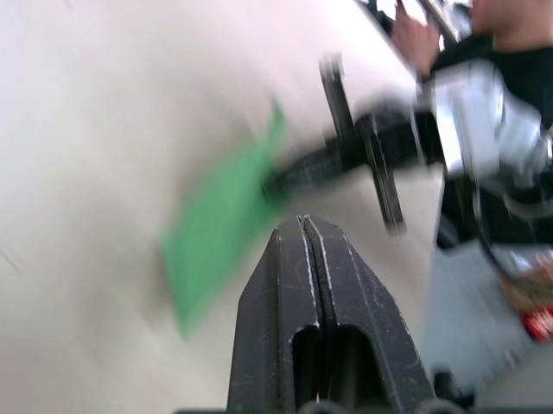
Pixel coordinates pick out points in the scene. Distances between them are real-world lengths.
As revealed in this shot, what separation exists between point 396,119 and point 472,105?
4.0 cm

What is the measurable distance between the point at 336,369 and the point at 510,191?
1.058ft

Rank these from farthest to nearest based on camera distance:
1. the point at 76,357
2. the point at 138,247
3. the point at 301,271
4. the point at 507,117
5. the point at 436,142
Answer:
the point at 507,117 → the point at 436,142 → the point at 138,247 → the point at 76,357 → the point at 301,271

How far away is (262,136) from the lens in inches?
9.41

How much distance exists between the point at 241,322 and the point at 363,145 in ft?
0.58

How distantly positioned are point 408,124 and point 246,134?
4.04 inches

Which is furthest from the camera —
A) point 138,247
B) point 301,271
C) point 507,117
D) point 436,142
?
point 507,117

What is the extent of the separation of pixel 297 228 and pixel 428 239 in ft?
0.93

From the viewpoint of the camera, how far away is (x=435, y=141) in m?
0.19

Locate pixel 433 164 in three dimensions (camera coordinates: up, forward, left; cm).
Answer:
(2.5, 20.1, -9.3)

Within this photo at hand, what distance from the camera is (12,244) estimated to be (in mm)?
124

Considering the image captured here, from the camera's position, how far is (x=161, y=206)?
0.549 feet

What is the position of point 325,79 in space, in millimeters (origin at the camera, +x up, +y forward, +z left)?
(87, 233, -33)

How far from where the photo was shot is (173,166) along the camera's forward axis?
0.600ft

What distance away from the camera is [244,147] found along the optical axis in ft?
0.73

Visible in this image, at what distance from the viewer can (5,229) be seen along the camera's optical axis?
12.5 centimetres

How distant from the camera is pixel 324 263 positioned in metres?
0.07

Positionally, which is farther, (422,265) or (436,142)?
(422,265)

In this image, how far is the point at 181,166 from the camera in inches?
7.30

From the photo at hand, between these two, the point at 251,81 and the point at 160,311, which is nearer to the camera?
the point at 160,311

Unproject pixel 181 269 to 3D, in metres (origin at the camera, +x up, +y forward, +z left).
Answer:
(-0.029, 0.158, 0.044)

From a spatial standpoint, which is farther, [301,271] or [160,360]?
[160,360]
